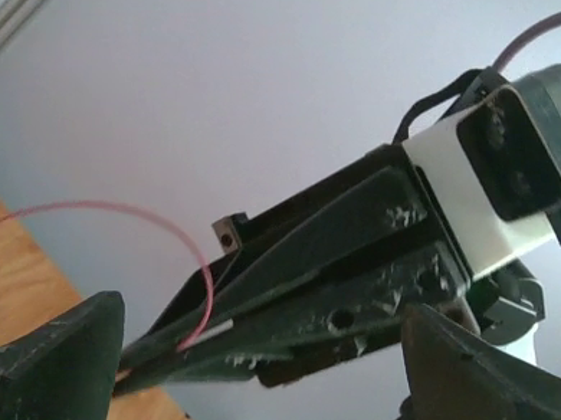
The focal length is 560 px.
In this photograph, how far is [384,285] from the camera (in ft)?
0.655

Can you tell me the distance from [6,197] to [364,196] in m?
0.858

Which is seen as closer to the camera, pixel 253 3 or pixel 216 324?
pixel 216 324

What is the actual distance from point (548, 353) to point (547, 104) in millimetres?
795

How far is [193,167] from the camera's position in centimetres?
87.2

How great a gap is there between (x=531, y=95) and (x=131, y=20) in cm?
76.6

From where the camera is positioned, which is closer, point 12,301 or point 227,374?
point 227,374

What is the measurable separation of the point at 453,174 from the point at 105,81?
0.751 m

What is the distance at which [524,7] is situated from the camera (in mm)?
780

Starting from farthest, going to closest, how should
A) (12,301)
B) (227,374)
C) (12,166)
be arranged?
(12,166) > (12,301) > (227,374)

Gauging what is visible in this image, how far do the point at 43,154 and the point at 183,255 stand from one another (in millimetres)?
277

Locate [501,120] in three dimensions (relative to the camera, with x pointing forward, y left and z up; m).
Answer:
(0.196, -0.076, 0.031)

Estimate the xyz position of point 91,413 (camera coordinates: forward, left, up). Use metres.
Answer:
(0.119, 0.041, -0.044)

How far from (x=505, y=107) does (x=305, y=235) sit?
80 mm

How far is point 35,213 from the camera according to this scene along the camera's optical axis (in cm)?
91.4

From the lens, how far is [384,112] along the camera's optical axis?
825 mm

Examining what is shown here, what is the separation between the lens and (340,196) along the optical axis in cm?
20.8

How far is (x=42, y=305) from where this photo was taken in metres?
0.764

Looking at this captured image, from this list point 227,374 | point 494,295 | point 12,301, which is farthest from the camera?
point 12,301

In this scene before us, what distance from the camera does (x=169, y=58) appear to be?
2.775 ft

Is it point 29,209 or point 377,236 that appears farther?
point 29,209

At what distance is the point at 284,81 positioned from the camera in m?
0.834

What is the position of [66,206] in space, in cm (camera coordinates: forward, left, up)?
(90.3, 34.8, 0.5)
